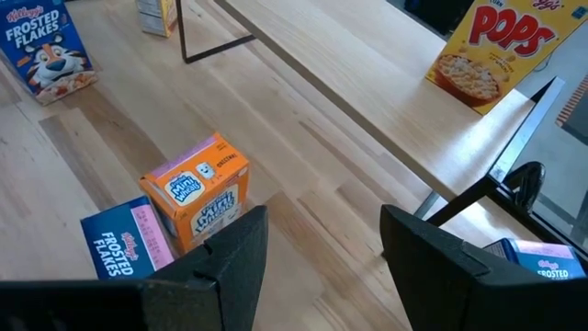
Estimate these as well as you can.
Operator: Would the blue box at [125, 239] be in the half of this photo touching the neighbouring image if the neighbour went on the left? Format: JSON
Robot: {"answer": "yes"}
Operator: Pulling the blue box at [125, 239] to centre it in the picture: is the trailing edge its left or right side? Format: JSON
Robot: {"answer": "left"}
